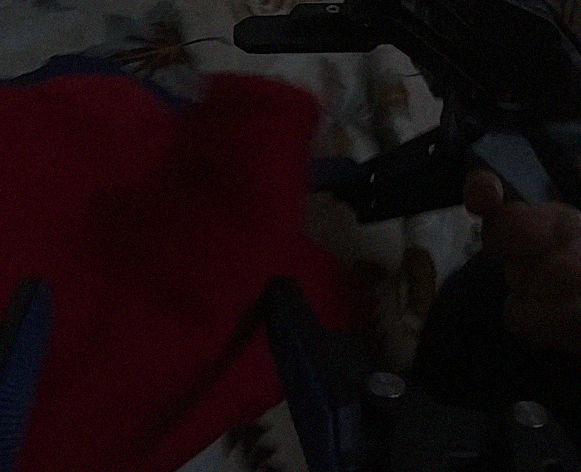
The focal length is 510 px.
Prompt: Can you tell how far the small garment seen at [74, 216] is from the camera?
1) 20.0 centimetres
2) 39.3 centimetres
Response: 1) 20.0 centimetres

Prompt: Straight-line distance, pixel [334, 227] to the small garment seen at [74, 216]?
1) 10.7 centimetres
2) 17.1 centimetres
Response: 2) 17.1 centimetres

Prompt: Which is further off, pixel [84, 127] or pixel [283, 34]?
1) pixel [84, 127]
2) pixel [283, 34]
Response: 1) pixel [84, 127]

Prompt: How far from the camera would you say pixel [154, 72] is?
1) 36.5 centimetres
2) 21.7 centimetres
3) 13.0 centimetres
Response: 1) 36.5 centimetres

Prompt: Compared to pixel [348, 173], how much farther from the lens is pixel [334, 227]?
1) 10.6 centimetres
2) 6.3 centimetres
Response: 2) 6.3 centimetres

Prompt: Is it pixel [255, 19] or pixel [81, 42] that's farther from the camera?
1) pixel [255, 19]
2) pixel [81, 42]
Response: 2) pixel [81, 42]

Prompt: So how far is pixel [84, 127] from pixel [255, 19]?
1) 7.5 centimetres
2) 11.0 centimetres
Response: 2) 11.0 centimetres

